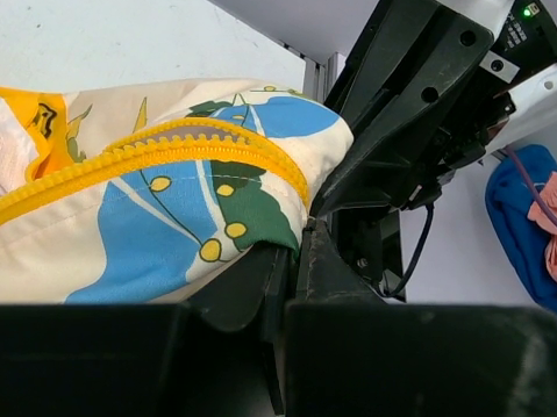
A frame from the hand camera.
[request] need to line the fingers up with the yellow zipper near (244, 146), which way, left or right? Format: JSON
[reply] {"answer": "left"}
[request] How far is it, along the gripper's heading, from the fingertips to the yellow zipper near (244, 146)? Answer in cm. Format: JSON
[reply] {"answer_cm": 1.6}
